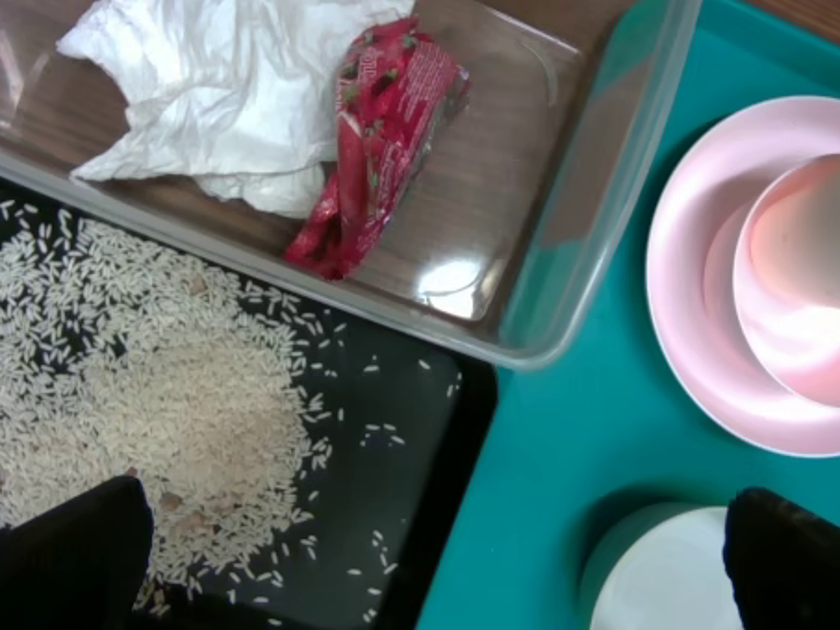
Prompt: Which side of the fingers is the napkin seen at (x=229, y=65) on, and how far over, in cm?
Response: 9.3 centimeters left.

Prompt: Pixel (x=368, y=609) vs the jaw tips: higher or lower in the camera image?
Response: Lower.

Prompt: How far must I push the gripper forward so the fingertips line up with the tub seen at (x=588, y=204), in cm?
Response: 15.8 centimeters.

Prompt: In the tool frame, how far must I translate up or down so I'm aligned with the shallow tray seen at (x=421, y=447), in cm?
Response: 12.8 centimeters down.

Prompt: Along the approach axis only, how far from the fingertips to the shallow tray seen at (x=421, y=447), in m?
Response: 0.168 meters.

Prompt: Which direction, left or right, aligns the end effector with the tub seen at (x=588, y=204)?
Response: Right.

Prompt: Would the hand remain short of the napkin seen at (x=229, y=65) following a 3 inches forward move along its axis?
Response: Yes.

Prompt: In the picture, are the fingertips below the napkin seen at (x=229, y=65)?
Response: Yes.

